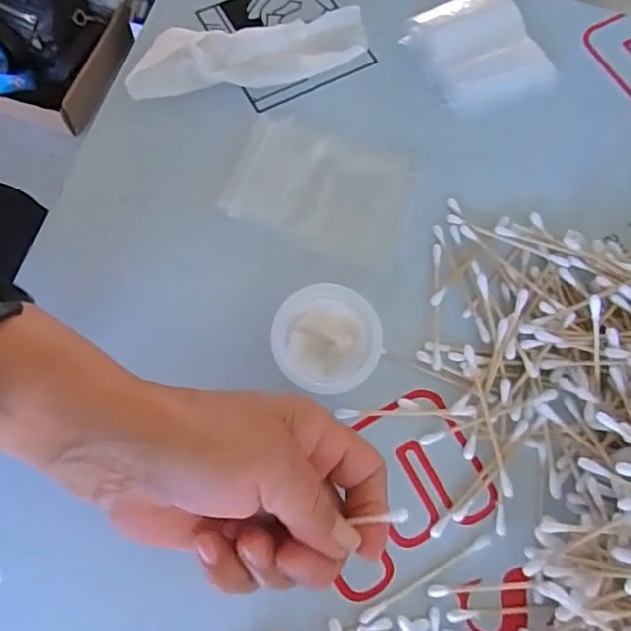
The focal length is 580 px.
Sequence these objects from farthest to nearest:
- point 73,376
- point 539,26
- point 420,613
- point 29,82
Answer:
point 29,82 > point 539,26 > point 420,613 > point 73,376

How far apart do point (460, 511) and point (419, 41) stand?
0.283 metres

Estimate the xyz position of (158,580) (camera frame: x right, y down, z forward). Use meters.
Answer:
(-0.076, 0.125, 0.299)

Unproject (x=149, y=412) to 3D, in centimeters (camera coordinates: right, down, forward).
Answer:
(-6.3, 3.5, 22.7)

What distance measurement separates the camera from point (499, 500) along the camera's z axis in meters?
0.310

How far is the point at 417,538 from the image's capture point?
0.304m

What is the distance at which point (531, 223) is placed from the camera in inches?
13.45

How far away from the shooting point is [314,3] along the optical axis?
379mm

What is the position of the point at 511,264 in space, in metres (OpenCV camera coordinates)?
(0.112, -0.031, 0.335)

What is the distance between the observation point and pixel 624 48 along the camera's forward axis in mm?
386

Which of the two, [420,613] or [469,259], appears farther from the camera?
[469,259]

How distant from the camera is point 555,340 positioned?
0.312 metres

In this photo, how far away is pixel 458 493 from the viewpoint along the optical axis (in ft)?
1.016

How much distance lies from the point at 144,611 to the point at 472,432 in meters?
0.181

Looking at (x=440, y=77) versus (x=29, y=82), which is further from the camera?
(x=29, y=82)

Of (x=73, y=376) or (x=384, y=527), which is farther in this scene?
(x=384, y=527)

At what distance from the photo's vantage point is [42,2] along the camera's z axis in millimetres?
725

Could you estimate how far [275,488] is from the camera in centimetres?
22.8

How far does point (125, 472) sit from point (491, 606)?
18.5 centimetres

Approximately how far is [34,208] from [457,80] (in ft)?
0.946

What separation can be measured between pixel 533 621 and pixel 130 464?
203 mm

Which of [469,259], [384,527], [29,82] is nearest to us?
[384,527]

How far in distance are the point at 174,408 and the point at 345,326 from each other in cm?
10.4
